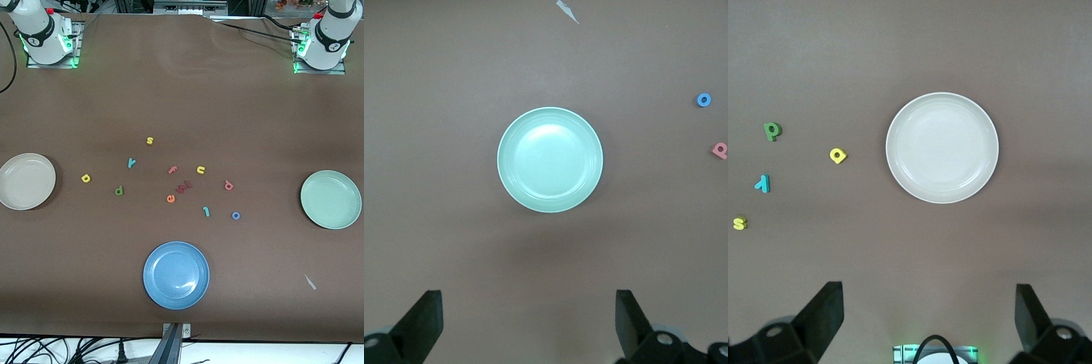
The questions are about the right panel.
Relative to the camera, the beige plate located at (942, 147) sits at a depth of 21.1 inches.
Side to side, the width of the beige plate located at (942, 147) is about 7.8 inches.
